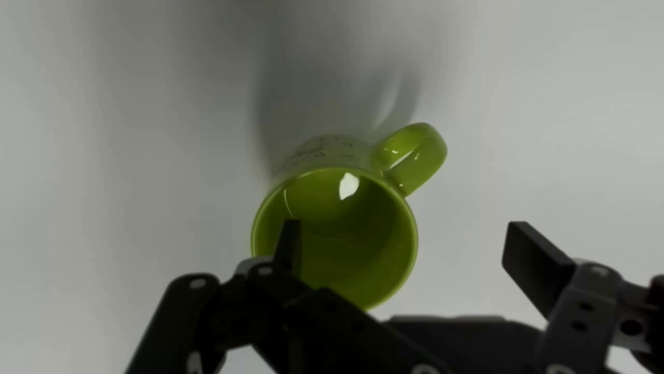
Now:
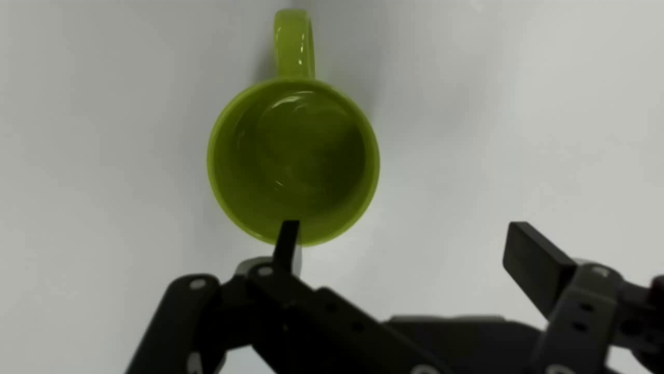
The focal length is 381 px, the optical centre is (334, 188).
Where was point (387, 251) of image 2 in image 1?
hidden
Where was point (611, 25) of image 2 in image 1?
out of view
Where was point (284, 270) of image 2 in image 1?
on the gripper
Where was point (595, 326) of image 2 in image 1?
on the gripper
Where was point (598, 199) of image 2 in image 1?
out of view
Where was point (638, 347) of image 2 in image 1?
on the gripper
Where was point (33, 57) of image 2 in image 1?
hidden
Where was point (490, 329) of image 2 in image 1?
on the gripper
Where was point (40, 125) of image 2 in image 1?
hidden
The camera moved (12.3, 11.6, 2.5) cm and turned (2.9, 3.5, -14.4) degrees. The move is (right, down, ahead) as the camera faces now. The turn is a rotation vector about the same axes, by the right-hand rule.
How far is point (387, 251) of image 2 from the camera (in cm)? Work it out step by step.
In image 1: hidden, so can't triangulate
Depth ~ 29.6 cm
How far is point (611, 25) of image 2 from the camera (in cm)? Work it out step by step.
In image 1: out of view, so can't triangulate
Depth ~ 25.1 cm
